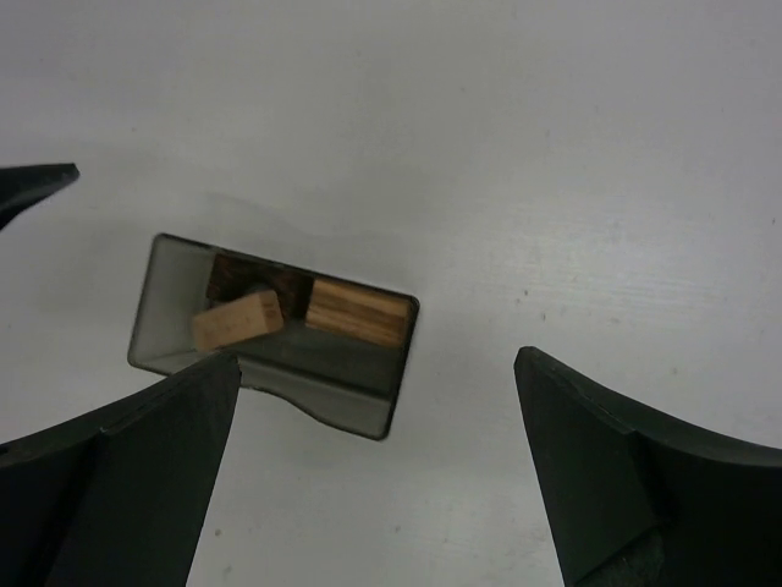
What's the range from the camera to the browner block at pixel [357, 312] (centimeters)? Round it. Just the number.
29
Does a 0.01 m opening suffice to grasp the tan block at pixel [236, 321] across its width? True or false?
false
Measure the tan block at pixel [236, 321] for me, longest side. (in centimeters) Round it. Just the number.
6
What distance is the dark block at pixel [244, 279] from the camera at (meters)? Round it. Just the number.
0.33
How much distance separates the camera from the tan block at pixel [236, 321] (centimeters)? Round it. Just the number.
30
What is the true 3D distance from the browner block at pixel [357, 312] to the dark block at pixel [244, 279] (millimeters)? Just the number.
92
